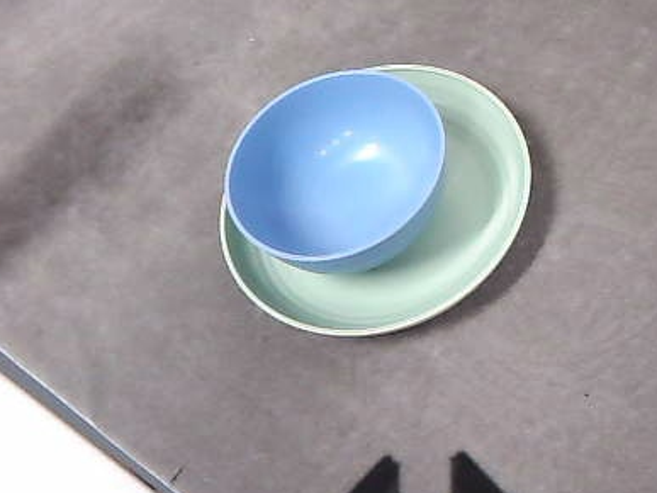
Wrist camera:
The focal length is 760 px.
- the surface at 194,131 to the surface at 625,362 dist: 348mm
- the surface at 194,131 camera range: 580mm
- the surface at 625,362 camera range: 392mm
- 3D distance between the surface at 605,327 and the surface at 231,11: 394mm
